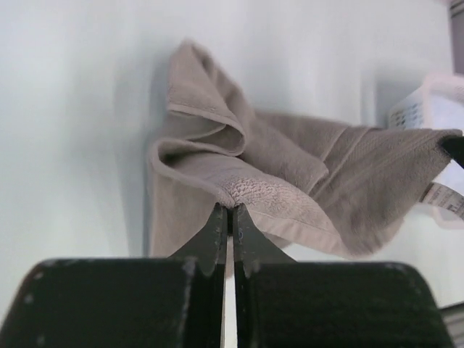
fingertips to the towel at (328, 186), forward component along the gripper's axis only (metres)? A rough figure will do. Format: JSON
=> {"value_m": 0.10}
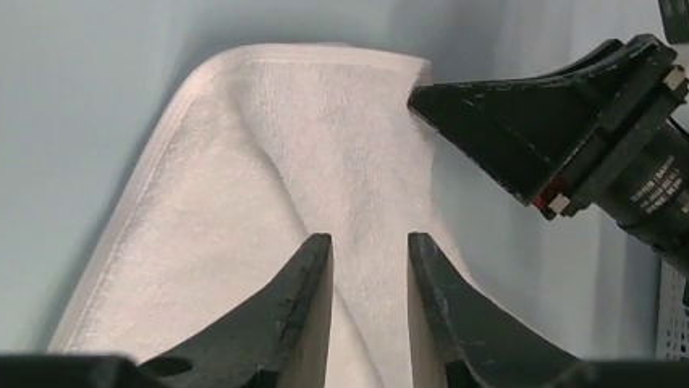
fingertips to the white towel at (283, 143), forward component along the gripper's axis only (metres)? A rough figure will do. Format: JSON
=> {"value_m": 0.11}
